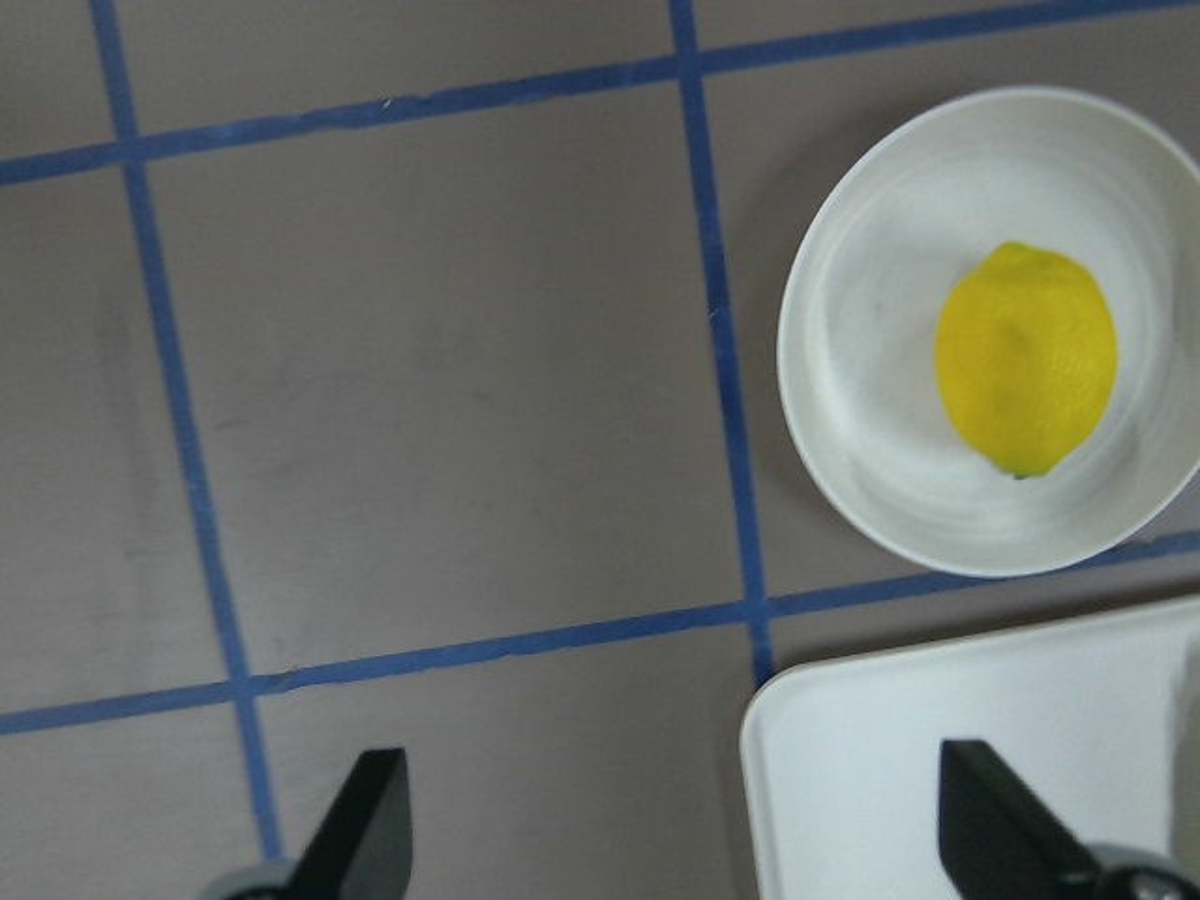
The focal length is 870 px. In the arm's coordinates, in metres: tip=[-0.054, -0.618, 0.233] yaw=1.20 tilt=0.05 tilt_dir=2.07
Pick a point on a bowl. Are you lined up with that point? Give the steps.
Bowl: at (1060, 169)
Going straight down, the gripper lands at: (617, 538)
Offset right in the image: about 0.191 m
Offset up in the image: about 0.157 m
Image right, in the arm's axes = (cos(yaw), sin(yaw)) = (cos(1.20), sin(1.20)) = (0.362, 0.932)
Image up, in the arm's axes = (-sin(yaw), cos(yaw)) = (-0.932, 0.362)
Move = offset right * image right + offset up * image up = 0.191 * (0.362, 0.932) + 0.157 * (-0.932, 0.362) = (-0.077, 0.235) m
New position = tip + move = (-0.054, -0.618) + (-0.077, 0.235) = (-0.131, -0.383) m
Length of the move = sqrt((-0.077)^2 + 0.235^2) = 0.247 m
Lined up (within 0.02 m)? 0.247 >= 0.02, so no
